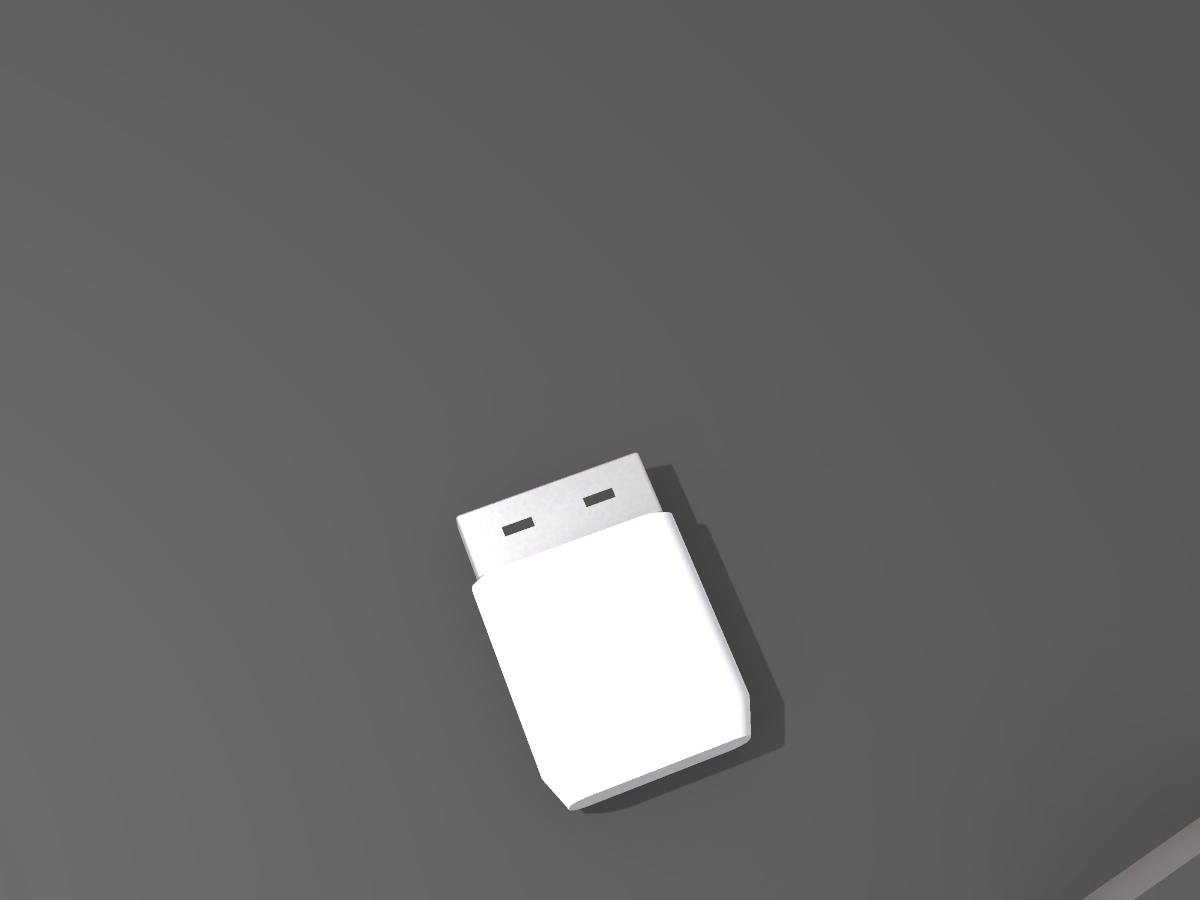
[request] Could you estimate how far the spot at (x=877, y=23) is from the camera?
[1] 0.051 m
[2] 0.167 m
[3] 0.301 m
[4] 0.093 m
[reply] 3
[request] How far would I have to move to get from the spot at (x=653, y=647) to the plug located at (x=604, y=633) in a straight line?
[reply] 0.008 m.
[request] Quick one: the spot at (x=1163, y=887) or the plug located at (x=604, y=633), which is farther out from the camera?
[1] the plug located at (x=604, y=633)
[2] the spot at (x=1163, y=887)
[reply] 1
[request] If I'm looking through this camera, how far away is the spot at (x=1044, y=423)?
[1] 0.270 m
[2] 0.139 m
[3] 0.072 m
[reply] 1
[request] The spot at (x=598, y=797) and the spot at (x=1044, y=423): distance?
[1] 0.061 m
[2] 0.102 m
[reply] 2
[request] how far away is the spot at (x=877, y=23) from the spot at (x=1163, y=887)
[1] 0.174 m
[2] 0.259 m
[reply] 1
[request] The spot at (x=1021, y=386) — depth?
[1] 0.273 m
[2] 0.553 m
[3] 0.135 m
[reply] 1
